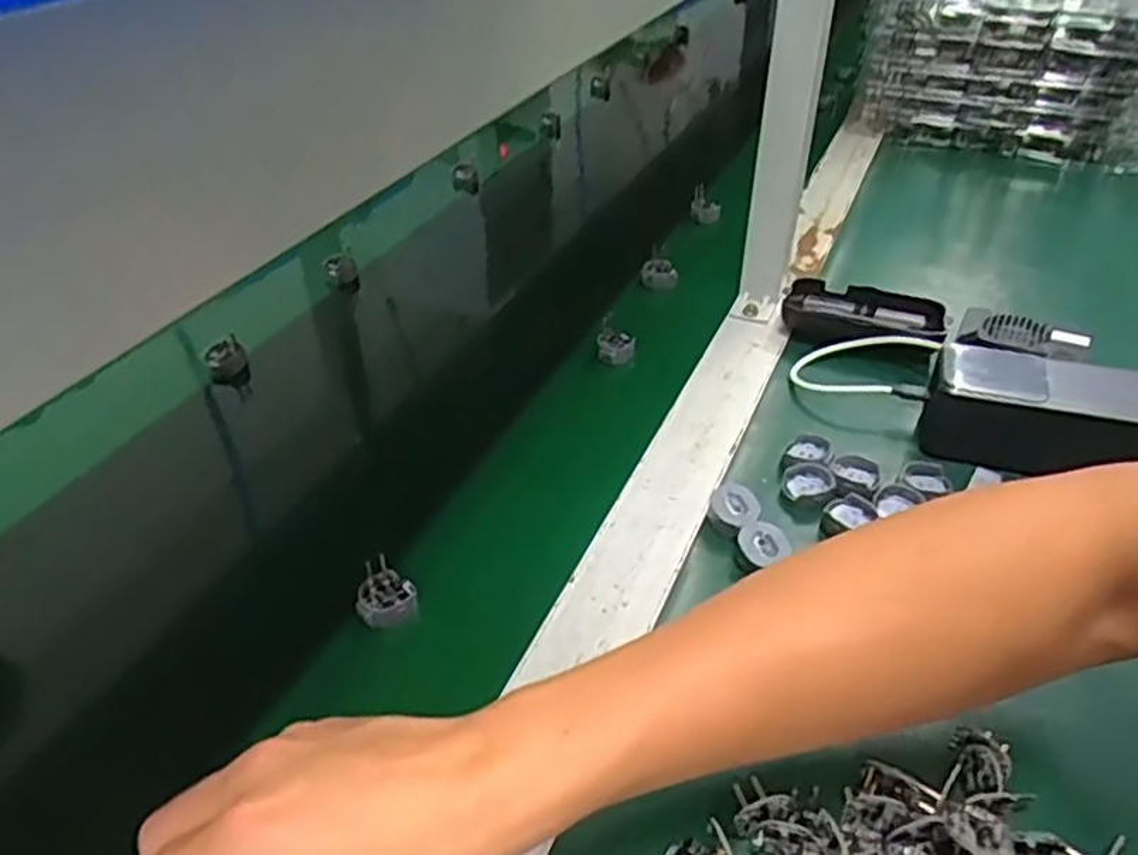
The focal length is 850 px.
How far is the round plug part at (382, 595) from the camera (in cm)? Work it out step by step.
Edges: (380, 552), (380, 628)
Physical size ≈ 3.8 cm
Size in the image = 628 - 552 = 76 px
Depth = focal length × physical size / size in the image = 850 × 3.8 / 76 = 42.5 cm
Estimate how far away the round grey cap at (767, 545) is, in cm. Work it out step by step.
Edges: (739, 560), (787, 536)
Physical size ≈ 2.8 cm
Size in the image = √((787 - 739)² + (560 - 536)²) = 54 px
Depth = focal length × physical size / size in the image = 850 × 2.8 / 54 = 44.1 cm
